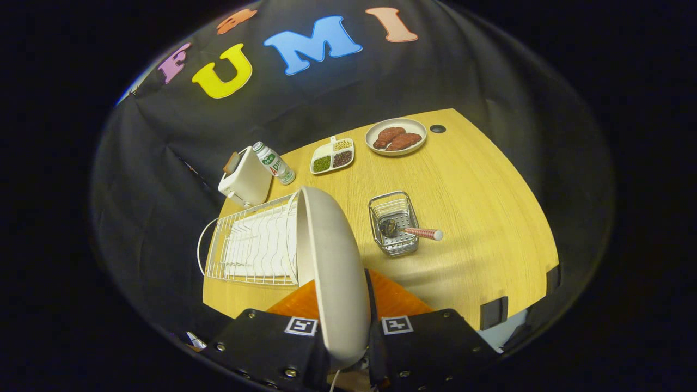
From the camera, how far is the leaning bottle at <273, 163>?
A: 73.5 centimeters B: 104.7 centimeters C: 51.6 centimeters
=> C
Quick sanity check: the beige plate at <330, 262> more than 20 centimeters out from the camera?
A: No B: Yes
=> A
Which is the closer of the two, the white toaster at <245, 177> or point <426, 188>?
A: the white toaster at <245, 177> B: point <426, 188>
=> B
